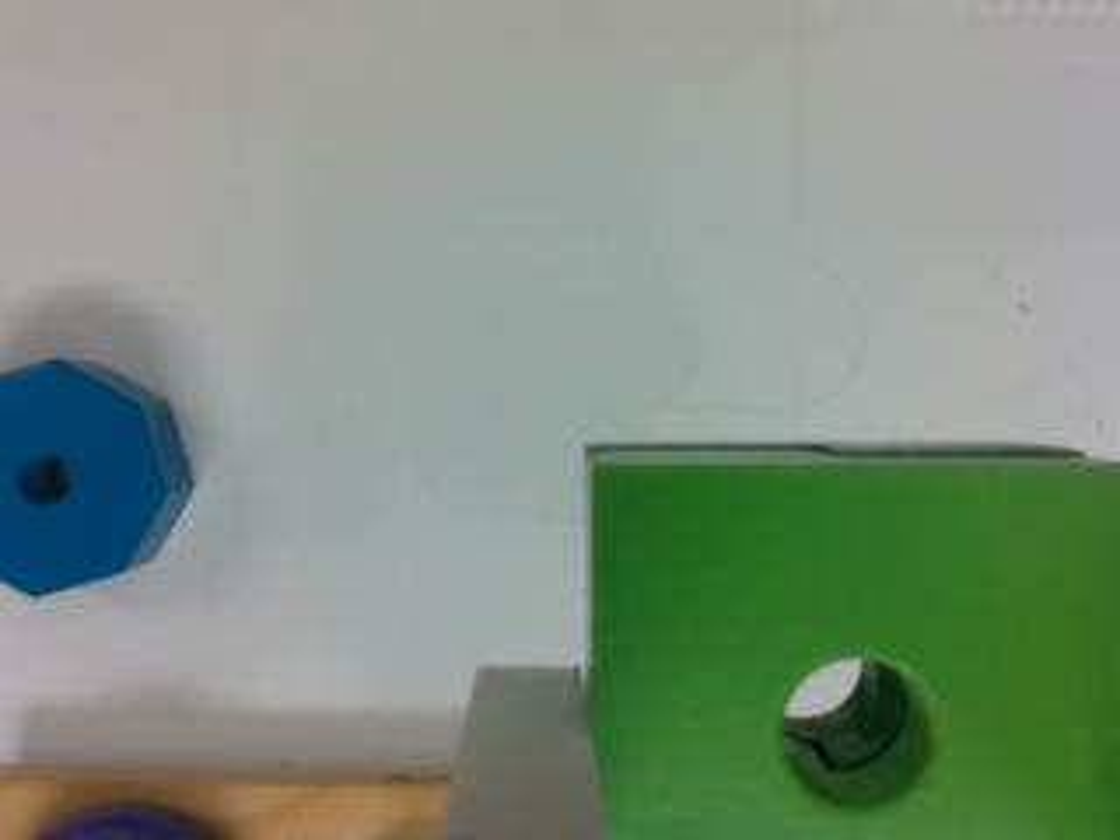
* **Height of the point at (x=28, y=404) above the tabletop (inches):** 1
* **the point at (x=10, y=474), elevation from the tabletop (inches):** 1
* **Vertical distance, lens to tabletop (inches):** 14
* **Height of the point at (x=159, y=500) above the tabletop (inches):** 1
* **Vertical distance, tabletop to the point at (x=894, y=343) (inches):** 0
